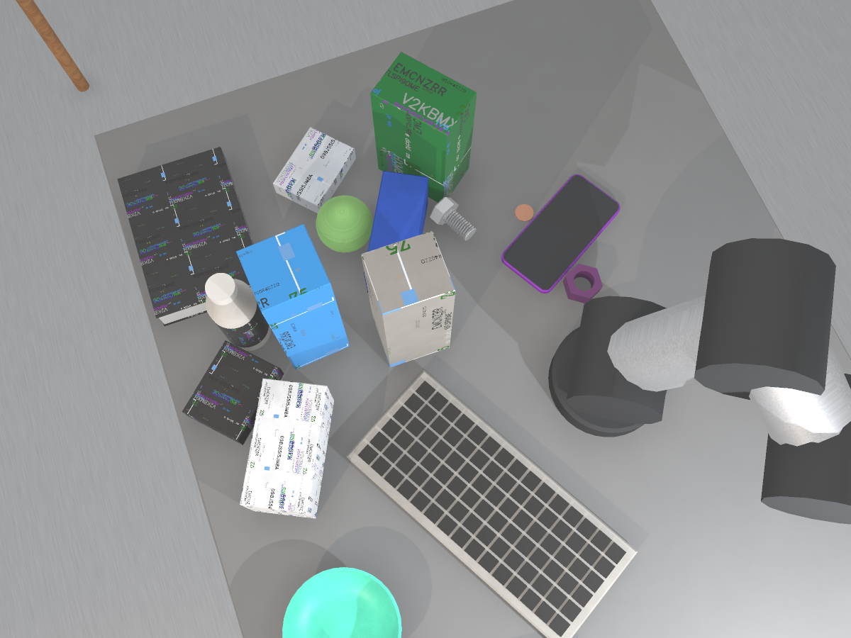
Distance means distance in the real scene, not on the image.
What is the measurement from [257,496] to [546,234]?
1.474 ft

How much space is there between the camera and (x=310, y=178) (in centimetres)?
100.3

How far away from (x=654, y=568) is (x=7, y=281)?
145.6cm

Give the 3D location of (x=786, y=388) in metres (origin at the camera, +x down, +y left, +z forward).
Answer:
(0.055, -0.286, 0.661)

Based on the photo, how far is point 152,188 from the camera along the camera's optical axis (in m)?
0.993

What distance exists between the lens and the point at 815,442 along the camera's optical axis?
67.1cm

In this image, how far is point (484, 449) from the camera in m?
0.913

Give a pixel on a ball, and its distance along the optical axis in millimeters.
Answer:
(344, 223), 944 millimeters

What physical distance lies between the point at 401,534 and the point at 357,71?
58.3cm

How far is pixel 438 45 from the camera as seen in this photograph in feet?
3.582

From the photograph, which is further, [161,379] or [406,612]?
[161,379]

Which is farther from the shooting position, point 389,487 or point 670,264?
point 670,264

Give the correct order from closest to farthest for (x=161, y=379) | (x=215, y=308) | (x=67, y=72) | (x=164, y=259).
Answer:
1. (x=215, y=308)
2. (x=164, y=259)
3. (x=161, y=379)
4. (x=67, y=72)

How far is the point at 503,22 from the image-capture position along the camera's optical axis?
3.618 feet

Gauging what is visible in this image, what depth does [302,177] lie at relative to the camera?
39.49 inches

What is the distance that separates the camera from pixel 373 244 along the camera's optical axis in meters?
0.928

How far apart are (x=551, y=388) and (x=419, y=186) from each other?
27.2 centimetres

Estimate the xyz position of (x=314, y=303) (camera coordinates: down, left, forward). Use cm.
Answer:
(-1.4, 10.6, 79.5)
